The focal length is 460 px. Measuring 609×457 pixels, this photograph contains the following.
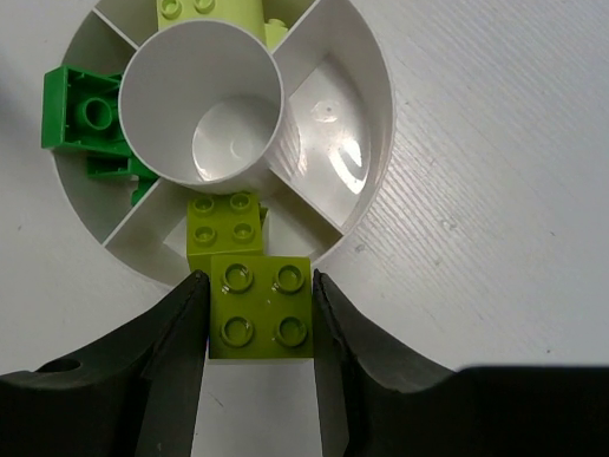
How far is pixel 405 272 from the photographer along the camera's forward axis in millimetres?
282

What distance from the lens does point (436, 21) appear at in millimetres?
283

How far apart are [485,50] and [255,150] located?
0.496 feet

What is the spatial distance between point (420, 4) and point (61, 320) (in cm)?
30.0

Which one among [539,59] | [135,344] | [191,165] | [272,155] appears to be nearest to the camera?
[135,344]

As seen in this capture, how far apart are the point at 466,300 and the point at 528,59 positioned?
5.83 inches

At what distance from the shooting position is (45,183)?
11.45 inches

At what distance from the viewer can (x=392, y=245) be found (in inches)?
11.11

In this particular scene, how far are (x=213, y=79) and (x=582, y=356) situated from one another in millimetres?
260

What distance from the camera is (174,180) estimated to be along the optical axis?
0.545ft

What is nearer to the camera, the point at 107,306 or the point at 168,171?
the point at 168,171

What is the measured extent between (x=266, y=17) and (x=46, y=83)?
0.357 feet

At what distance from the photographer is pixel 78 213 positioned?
0.639 feet

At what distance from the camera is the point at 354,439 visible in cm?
6.7

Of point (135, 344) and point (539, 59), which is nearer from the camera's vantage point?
point (135, 344)

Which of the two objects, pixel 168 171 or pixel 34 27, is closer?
pixel 168 171

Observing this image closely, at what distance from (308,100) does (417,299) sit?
0.13 m

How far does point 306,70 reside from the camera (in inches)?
9.66

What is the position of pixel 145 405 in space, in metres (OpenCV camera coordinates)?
(-0.026, 0.028, 0.073)

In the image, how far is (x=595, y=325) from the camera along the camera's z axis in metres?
0.28

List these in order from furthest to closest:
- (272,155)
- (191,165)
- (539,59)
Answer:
(539,59), (191,165), (272,155)

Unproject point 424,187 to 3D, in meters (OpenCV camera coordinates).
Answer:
(0.072, -0.025, 0.282)

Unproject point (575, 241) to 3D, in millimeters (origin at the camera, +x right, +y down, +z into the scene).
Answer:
(159, 8, 278)
